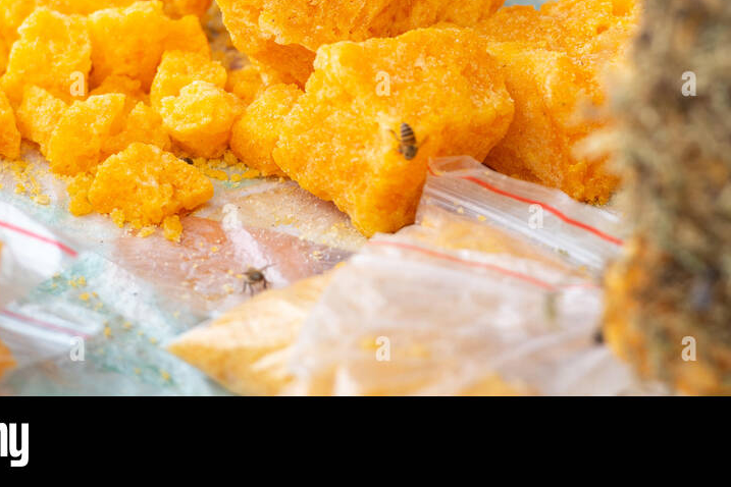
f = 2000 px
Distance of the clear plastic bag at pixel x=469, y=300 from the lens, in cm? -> about 44.3 cm
